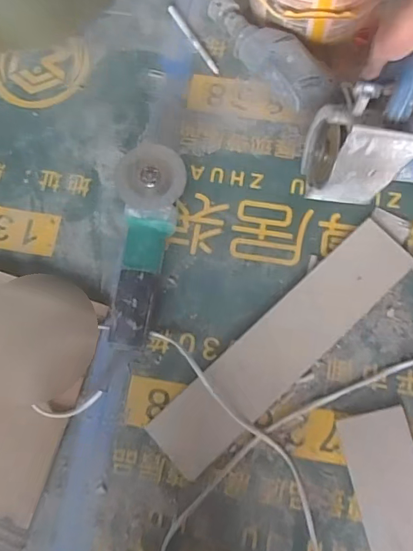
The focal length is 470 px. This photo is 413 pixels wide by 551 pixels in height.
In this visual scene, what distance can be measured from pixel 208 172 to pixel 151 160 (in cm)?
11.8

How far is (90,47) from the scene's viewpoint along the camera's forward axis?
0.769 metres

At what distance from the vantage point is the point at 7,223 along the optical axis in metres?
0.713

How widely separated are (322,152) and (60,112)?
42.8 centimetres

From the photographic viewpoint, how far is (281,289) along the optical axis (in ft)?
2.220

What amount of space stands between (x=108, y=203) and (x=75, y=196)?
0.171 feet

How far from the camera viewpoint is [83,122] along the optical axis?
2.464 ft

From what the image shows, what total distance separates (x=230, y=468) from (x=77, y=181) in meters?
0.478

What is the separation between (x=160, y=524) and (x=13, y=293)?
1.236 feet

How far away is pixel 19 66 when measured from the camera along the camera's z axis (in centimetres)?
77.4

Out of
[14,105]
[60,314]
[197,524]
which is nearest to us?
[197,524]

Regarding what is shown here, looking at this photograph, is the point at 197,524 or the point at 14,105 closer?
the point at 197,524

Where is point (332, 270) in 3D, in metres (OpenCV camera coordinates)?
(0.220, -0.009, 0.810)

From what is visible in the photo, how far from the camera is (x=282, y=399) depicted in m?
0.642

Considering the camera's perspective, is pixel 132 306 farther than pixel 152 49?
No

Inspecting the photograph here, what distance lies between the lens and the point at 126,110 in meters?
0.748

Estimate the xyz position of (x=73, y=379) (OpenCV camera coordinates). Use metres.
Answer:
(-0.187, 0.146, 0.658)

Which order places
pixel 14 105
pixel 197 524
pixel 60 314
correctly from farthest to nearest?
pixel 14 105, pixel 60 314, pixel 197 524

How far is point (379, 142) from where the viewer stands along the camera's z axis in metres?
0.551

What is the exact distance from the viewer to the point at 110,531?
61.6 cm

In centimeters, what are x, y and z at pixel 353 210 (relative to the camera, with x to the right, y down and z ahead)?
(22.1, -9.7, 69.7)

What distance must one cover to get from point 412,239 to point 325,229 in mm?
126

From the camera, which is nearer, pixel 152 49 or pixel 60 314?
pixel 60 314
